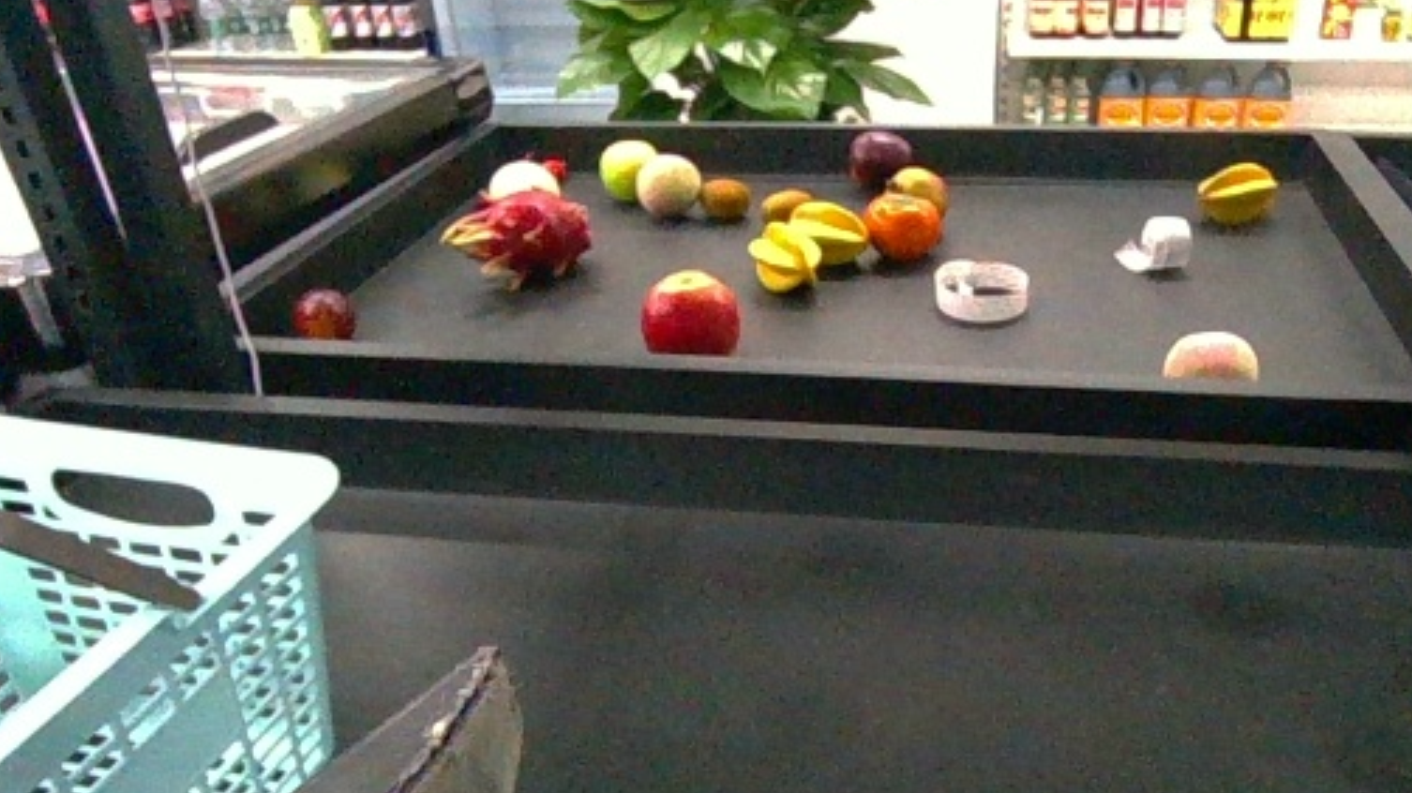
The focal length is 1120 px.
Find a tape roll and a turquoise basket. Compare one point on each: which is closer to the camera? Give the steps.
Tape roll: pixel (980, 288), depth ≈ 116.6 cm
Turquoise basket: pixel (139, 667), depth ≈ 44.8 cm
Comparison: 44.8 < 116.6
Closer: turquoise basket
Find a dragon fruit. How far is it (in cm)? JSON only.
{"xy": [527, 240], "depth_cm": 119.7}
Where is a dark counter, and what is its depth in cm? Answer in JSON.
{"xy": [918, 721], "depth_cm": 67.1}
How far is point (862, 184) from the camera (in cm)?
147.1
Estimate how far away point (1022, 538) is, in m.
0.821
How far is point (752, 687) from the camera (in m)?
0.699
